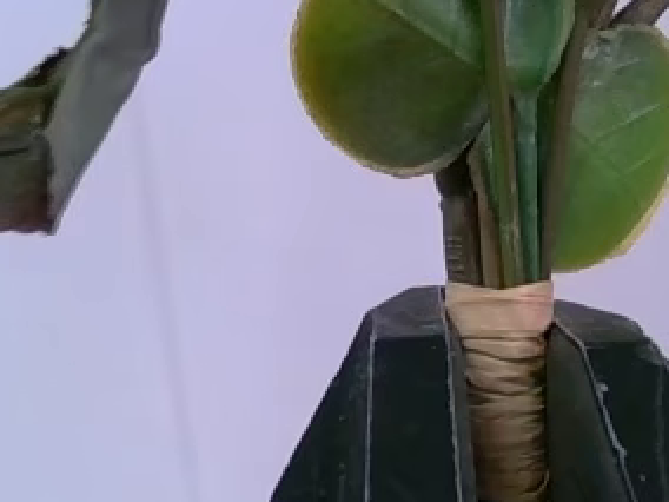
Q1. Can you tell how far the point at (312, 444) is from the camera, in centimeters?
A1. about 7.3 centimeters

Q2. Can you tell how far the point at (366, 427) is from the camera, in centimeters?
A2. about 7.0 centimeters

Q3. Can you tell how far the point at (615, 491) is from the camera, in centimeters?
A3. about 6.4 centimeters

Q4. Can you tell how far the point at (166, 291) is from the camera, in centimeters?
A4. about 55.8 centimeters

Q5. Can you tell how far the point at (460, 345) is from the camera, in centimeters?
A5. about 8.6 centimeters

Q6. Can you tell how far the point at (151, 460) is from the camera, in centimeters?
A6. about 57.4 centimeters

